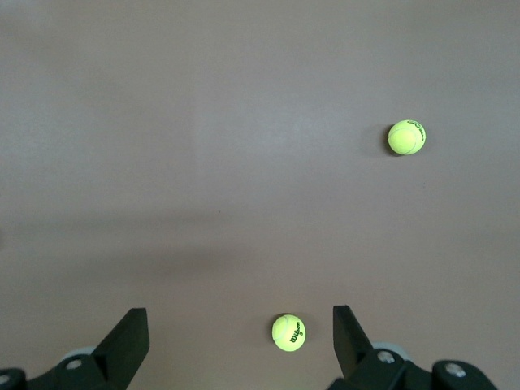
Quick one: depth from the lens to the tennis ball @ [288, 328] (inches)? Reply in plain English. That's 24.3 inches.
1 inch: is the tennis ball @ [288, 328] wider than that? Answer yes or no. Yes
